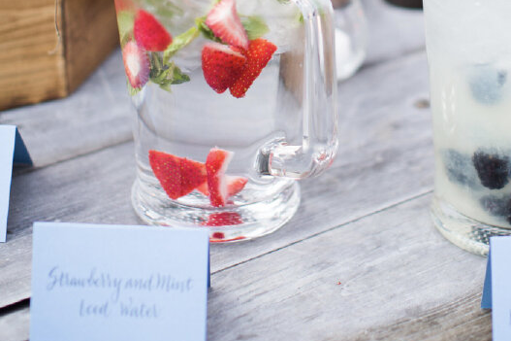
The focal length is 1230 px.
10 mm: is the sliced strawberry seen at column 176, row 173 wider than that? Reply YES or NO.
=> YES
